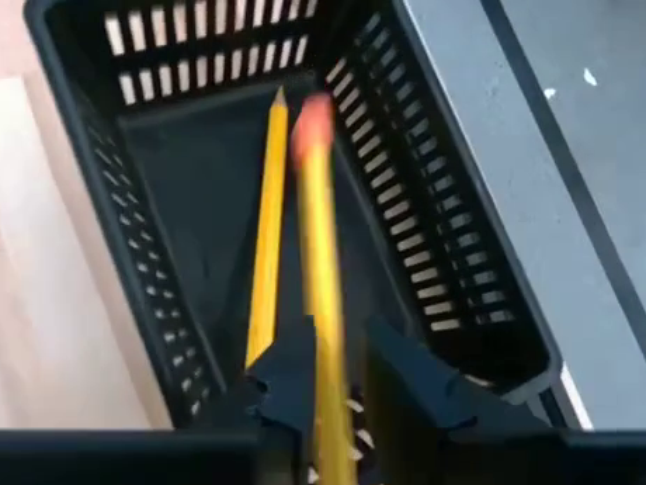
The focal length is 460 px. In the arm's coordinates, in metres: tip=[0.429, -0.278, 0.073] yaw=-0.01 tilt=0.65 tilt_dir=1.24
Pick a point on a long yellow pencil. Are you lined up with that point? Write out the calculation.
Long yellow pencil: pixel (263, 315)
Where the gripper would land if it went straight down: (287, 349)
Gap right in the picture: about -0.015 m
Gap up in the picture: about 0.007 m
Picture right, in the arm's axes = (cos(yaw), sin(yaw)) = (cos(-0.01), sin(-0.01)) = (1.000, -0.010)
Picture up, in the arm's axes = (-sin(yaw), cos(yaw)) = (0.010, 1.000)
Move = gap right * picture right + gap up * picture up = -0.015 * (1.000, -0.010) + 0.007 * (0.010, 1.000) = (-0.015, 0.007) m
New position = tip + move = (0.429, -0.278) + (-0.015, 0.007) = (0.414, -0.271) m
Length of the move = sqrt((-0.015)^2 + 0.007^2) = 0.017 m
Lined up (within 0.02 m)? 0.017 < 0.02, so yes
